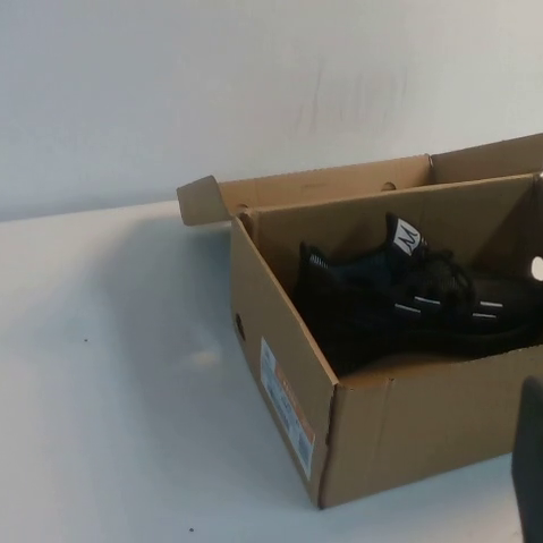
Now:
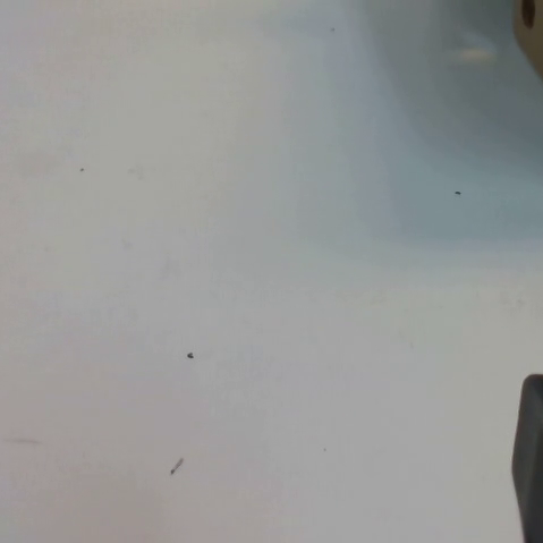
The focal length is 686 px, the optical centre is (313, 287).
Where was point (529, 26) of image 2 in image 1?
[243, 338]
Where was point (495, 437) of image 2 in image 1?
out of view
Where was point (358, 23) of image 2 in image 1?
[109, 329]
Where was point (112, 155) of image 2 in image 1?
out of view
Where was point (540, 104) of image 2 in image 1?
[255, 413]
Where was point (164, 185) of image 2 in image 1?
out of view
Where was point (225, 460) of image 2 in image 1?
out of view
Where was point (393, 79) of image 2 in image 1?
[141, 399]
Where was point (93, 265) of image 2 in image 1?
out of view
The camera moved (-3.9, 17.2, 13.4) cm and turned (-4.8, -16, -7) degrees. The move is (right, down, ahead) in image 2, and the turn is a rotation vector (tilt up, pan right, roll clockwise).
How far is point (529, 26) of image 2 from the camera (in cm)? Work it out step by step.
Match in image 1: (243, 338)
Lens distortion: small
Without the rotation = (243, 338) rotated by (4.8, 16, 7) degrees = (433, 283)
Parallax in y = 283 - 26 = 257 px
Pixels from centre = 283 - 287 = -4 px
Depth = (focal length * move down - pixels from centre * move ahead) / parallax = (686 * 17.2 - (-4) * 13.4) / 257 = (11799.2 - (-53.6)) / 257 = 11852.8 / 257 = 46.1 cm
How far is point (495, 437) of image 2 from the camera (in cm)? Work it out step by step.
Match in image 1: out of view, so can't triangulate
Depth ~ 25.0 cm
